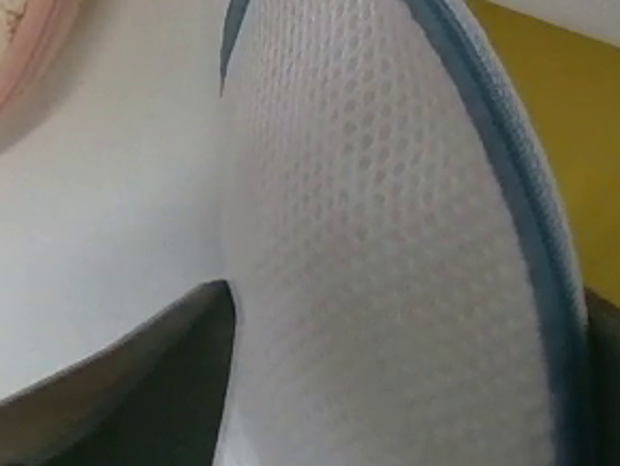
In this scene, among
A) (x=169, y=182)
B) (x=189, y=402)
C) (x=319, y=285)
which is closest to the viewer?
(x=189, y=402)

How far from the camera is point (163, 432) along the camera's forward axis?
0.111 meters

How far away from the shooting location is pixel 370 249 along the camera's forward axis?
14.0cm

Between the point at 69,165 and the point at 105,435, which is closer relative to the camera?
the point at 105,435

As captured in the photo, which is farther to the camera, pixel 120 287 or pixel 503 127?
pixel 120 287

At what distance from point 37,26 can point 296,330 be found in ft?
0.399

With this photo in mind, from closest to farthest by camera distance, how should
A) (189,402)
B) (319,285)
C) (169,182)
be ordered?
(189,402) < (319,285) < (169,182)

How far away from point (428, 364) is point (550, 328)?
0.022 metres

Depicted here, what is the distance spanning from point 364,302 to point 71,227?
0.153m

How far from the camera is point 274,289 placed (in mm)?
159

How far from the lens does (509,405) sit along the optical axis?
0.128 meters

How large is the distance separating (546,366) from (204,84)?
0.529ft

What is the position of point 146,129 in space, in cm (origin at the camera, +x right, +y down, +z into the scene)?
(-4.9, -3.2, 26.2)

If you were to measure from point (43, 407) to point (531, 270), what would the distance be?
0.070 metres

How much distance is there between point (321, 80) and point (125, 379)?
68 mm

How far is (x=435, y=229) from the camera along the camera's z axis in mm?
132

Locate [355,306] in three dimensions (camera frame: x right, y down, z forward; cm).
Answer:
(0.8, 1.3, 14.4)

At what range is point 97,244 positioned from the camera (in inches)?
10.60

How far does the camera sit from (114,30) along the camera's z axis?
26.2 centimetres

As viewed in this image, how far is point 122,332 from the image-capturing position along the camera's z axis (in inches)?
10.62

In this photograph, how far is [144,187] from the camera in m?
0.264

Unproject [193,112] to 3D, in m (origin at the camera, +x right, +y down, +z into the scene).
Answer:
(-0.035, -0.037, 0.258)

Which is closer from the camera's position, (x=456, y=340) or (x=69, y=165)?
(x=456, y=340)
